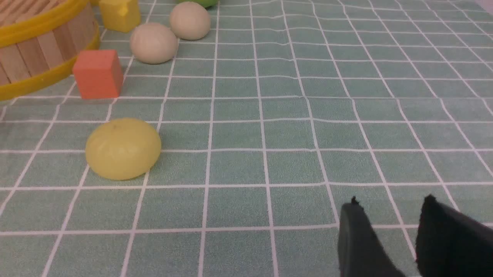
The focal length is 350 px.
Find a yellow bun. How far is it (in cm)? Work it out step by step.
Pixel: (124, 141)
Endpoints: (123, 118), (123, 179)
Apparent size = 179 - 118 = 61 px
True size ~ 4.7 cm
Depth = focal length * true size / apparent size = 350 * 4.7 / 61 = 27.0 cm
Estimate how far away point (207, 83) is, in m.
0.373
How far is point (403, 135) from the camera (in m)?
0.317
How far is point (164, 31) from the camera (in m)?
0.394
